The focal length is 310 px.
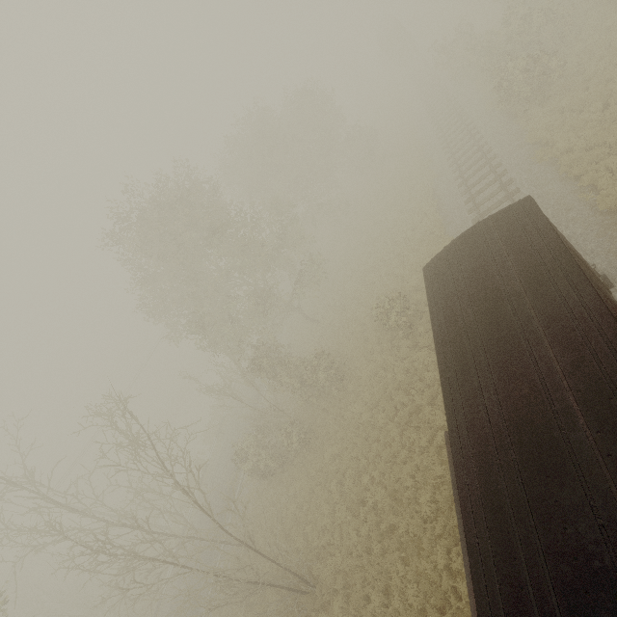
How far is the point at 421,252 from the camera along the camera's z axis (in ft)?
65.3

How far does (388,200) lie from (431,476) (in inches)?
926

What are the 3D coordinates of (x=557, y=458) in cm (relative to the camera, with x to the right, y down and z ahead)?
(389, 234, 482)

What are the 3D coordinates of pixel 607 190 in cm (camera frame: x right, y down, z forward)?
(1151, -454, 1187)

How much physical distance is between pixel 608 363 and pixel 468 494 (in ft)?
10.8

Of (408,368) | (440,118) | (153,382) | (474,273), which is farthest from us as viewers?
(153,382)

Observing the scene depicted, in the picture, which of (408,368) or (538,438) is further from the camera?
(408,368)

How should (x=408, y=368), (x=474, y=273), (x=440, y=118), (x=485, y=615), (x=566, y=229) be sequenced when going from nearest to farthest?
(x=485, y=615), (x=474, y=273), (x=566, y=229), (x=408, y=368), (x=440, y=118)

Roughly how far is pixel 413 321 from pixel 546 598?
14.0 meters

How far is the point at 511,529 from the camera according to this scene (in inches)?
193

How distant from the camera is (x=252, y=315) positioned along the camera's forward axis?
2350cm

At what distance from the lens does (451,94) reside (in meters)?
27.5

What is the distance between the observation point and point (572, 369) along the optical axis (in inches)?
209

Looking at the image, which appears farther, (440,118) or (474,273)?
(440,118)

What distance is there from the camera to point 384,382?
17.1 meters

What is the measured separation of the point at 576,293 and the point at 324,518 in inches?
582

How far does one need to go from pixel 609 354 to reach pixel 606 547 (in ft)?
9.20

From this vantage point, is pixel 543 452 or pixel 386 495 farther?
pixel 386 495

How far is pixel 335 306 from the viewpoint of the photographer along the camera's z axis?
2605 cm

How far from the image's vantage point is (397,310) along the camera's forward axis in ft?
55.2

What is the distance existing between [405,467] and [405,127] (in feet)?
112

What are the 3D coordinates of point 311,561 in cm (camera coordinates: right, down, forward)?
(16, 1220, 1487)
